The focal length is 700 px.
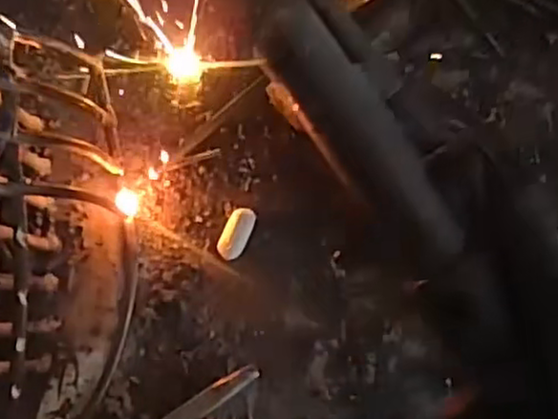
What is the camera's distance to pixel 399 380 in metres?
0.322

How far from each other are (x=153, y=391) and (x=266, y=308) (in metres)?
0.064

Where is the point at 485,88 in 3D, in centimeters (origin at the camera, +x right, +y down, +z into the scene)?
(9.9, -5.8, 34.5)

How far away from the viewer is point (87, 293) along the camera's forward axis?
1.048 feet

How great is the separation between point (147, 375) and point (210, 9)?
0.577 ft

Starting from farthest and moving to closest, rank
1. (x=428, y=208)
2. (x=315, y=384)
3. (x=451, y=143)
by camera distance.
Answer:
(x=315, y=384), (x=451, y=143), (x=428, y=208)

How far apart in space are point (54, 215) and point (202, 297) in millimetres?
78

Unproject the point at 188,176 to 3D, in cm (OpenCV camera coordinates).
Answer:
(-4.3, -1.6, 33.0)

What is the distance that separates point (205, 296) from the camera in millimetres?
323

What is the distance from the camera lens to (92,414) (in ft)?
1.020

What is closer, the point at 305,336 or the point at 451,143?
the point at 451,143

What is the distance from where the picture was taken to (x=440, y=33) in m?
0.345

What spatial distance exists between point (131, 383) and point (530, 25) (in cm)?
25.2

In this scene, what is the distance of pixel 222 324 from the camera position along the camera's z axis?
0.322 metres

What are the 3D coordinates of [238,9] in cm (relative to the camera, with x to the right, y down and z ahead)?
(-2.0, -9.7, 34.2)

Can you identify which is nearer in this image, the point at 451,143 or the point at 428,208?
the point at 428,208

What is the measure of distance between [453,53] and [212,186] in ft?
0.434

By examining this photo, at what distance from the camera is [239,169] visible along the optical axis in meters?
0.332

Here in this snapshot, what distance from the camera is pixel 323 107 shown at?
0.238 metres

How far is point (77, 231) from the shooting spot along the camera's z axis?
0.319 metres

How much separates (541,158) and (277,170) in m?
0.126

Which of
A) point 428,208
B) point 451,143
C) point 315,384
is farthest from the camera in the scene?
point 315,384
